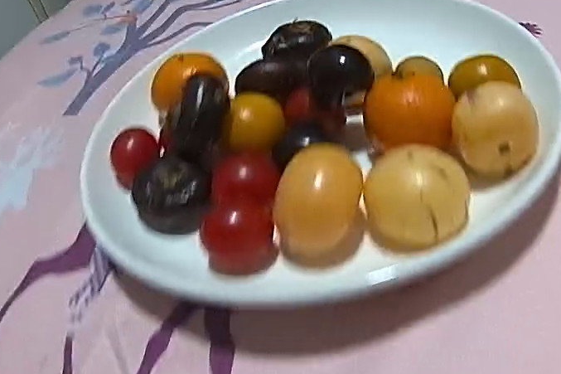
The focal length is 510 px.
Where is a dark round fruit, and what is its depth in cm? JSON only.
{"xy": [168, 194], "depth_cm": 23.1}
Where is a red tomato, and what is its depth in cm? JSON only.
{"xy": [136, 145], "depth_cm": 25.0}
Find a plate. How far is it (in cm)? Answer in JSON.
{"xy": [436, 25], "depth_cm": 30.2}
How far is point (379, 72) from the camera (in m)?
0.262
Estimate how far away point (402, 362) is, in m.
0.188
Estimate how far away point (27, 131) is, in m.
0.369
